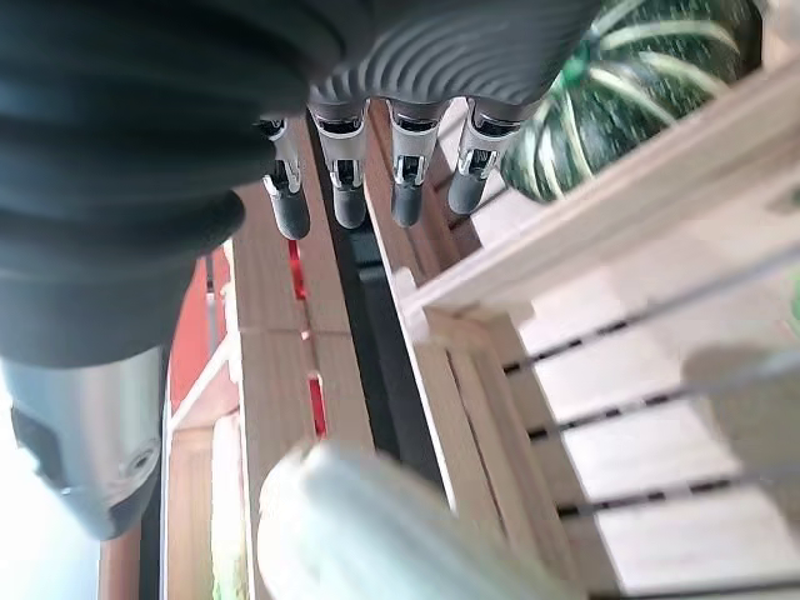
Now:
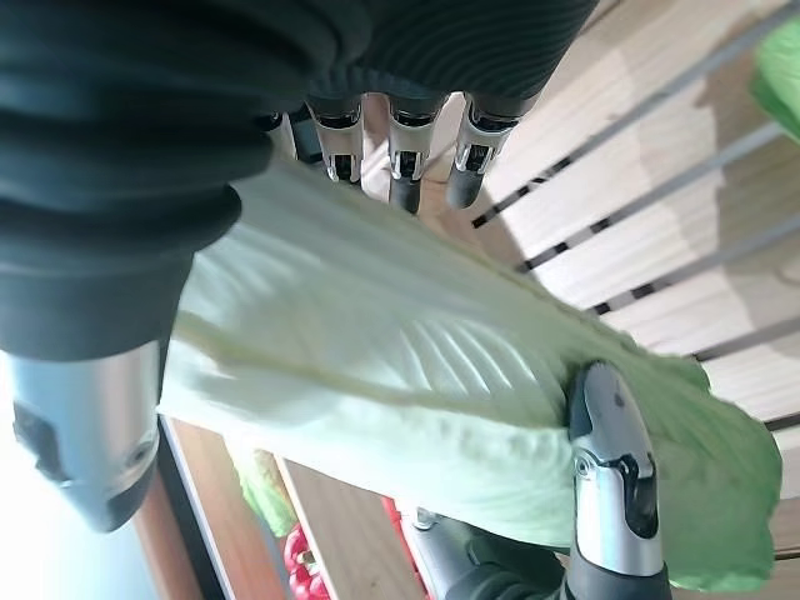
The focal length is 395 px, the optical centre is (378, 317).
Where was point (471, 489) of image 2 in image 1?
out of view
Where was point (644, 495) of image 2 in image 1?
out of view
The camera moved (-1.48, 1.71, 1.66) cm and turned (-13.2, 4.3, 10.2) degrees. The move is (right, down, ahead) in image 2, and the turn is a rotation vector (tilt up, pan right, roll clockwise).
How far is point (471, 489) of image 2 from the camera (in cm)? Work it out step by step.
Same point in image 1: out of view, so can't triangulate
Estimated depth ≈ 12.7 cm
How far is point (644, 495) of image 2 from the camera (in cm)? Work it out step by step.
Same point in image 1: out of view, so can't triangulate
Estimated depth ≈ 9.1 cm
